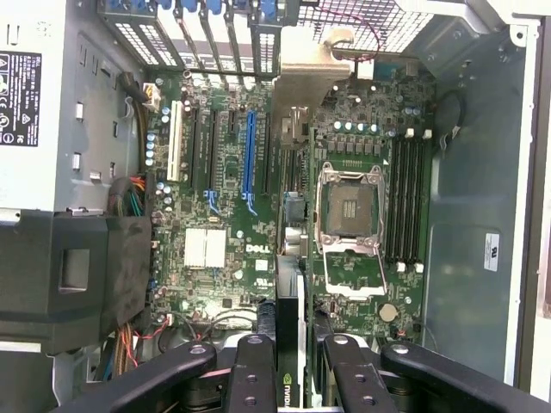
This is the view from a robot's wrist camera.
### Guess how far the thin dark gpu card located at 290,344 is from the lens. Use mm.
Around 129 mm.

### What is the distance between the camera and the green motherboard located at 224,250 in mm?
373 mm or so.

### How far apart are the green motherboard located at 224,250 and the thin dark gpu card located at 290,344 in real space, point to point in mm?
The distance is about 252 mm.

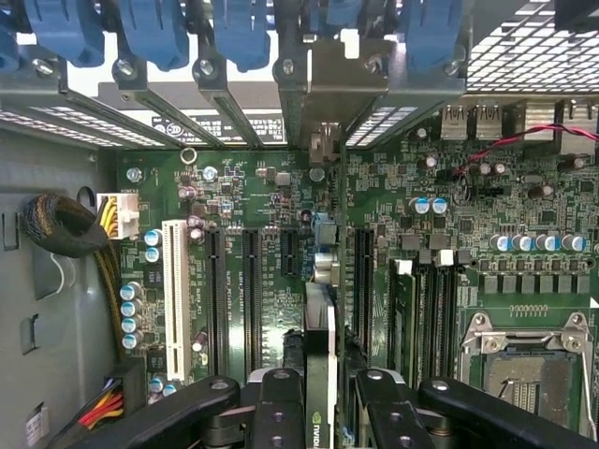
### Guess how far the motherboard located at 254,188 is from the lens. Use mm.
Around 202 mm.

### What is the distance between the camera and the processor socket located at 528,373 in mm?
210 mm or so.

### How far apart are point 546,402 and the motherboard located at 254,188 in real space, point to point in mm?
The distance is about 208 mm.

